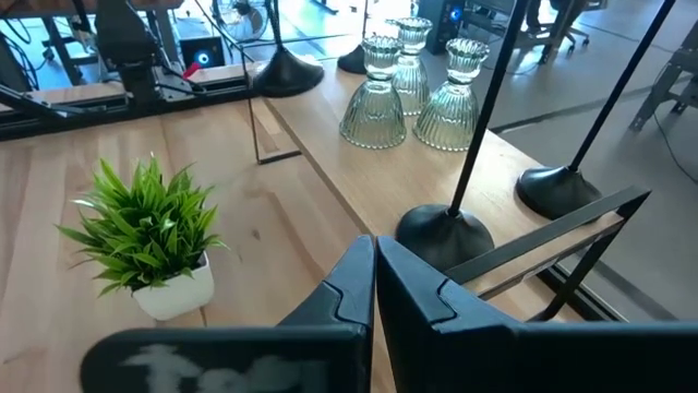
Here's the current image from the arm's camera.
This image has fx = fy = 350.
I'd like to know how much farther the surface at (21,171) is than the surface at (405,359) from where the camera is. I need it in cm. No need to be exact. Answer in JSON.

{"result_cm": 43}

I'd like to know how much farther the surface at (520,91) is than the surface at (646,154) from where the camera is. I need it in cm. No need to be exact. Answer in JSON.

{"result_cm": 66}

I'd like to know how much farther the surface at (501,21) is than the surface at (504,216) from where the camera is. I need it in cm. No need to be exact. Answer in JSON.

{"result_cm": 307}

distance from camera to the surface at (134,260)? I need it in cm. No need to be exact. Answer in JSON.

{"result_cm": 28}

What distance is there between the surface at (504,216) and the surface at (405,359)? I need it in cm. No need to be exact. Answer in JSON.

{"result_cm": 23}

